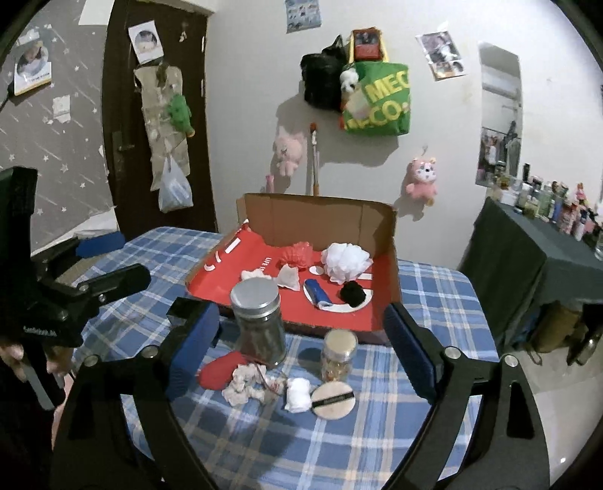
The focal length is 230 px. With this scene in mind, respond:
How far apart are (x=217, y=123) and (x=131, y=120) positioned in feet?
2.137

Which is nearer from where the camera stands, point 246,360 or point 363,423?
point 363,423

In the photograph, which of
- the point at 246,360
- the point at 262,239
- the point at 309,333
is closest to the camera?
the point at 246,360

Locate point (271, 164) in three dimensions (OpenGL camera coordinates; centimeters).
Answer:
(-17.7, 47.7, -140.6)

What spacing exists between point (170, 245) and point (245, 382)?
491 millimetres

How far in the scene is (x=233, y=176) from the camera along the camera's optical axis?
5.067 ft

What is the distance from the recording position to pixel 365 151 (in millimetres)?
1172

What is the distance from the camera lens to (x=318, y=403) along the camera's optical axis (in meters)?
0.231

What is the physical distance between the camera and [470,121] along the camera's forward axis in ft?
2.822

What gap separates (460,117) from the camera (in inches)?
34.48

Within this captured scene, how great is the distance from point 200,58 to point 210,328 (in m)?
1.804

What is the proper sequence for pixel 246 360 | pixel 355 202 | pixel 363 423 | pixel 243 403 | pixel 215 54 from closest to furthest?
pixel 363 423 → pixel 243 403 → pixel 246 360 → pixel 355 202 → pixel 215 54

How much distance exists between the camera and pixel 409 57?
831 mm

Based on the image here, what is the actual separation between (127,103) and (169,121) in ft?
0.997

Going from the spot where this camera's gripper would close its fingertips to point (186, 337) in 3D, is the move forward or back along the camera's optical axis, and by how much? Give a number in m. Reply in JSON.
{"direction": "back", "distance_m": 0.053}

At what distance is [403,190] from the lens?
46.71 inches

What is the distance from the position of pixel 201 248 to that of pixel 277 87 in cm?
110.0

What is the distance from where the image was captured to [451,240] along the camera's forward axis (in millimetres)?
1191

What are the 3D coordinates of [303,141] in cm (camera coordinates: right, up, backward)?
(2.6, 56.2, -124.4)

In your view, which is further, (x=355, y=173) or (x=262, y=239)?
(x=355, y=173)

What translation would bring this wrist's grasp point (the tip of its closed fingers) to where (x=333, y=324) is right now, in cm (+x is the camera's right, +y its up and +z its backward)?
(5.4, -10.1, -23.0)

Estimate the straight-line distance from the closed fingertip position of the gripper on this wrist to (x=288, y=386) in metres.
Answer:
0.191

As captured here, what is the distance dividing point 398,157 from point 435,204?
0.337 metres

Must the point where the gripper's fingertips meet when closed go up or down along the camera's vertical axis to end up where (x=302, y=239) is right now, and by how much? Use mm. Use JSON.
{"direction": "up", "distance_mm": 38}

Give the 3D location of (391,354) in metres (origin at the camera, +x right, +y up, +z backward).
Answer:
(0.137, -0.171, -0.298)

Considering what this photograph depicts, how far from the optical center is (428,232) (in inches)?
48.53
